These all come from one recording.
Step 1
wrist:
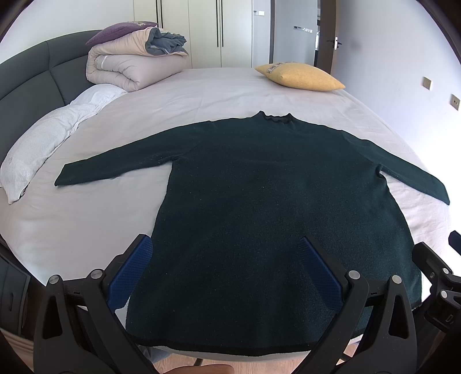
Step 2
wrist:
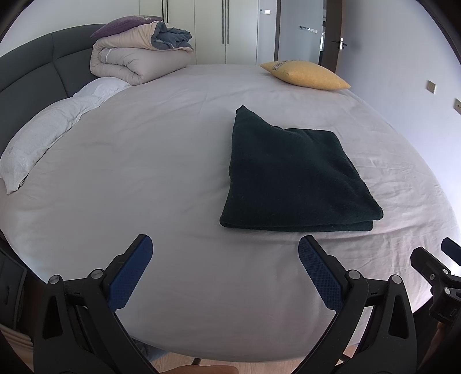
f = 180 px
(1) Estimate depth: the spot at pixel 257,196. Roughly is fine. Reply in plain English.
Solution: Close to 0.21 meters.
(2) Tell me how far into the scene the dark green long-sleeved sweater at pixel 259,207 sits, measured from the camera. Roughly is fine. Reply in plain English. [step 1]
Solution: It's roughly 0.30 meters from the lens.
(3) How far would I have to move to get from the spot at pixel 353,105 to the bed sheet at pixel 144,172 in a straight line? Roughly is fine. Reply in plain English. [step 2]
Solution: My estimate is 0.88 meters.
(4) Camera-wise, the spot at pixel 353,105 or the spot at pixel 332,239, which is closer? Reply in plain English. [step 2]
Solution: I'd say the spot at pixel 332,239.
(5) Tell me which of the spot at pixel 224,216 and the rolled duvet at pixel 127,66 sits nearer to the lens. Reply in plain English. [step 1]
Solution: The spot at pixel 224,216 is in front.
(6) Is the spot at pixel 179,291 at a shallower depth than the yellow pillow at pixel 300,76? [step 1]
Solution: yes
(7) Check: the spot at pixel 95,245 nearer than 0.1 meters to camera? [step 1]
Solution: no
